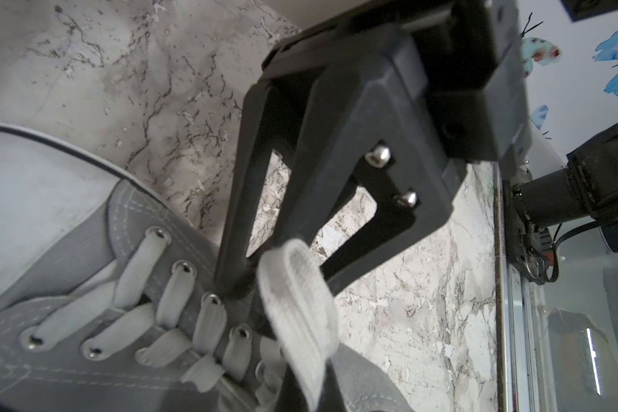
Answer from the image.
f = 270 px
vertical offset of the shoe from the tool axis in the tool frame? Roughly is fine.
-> Up: 1 cm
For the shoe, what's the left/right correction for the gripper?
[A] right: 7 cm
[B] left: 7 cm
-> [B] left: 7 cm
